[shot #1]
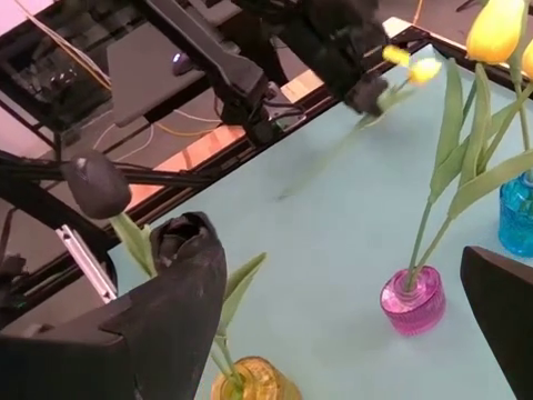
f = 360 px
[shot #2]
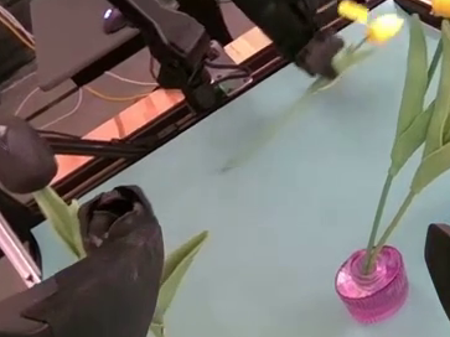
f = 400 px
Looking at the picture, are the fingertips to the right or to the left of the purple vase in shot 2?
left

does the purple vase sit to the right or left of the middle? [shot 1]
right

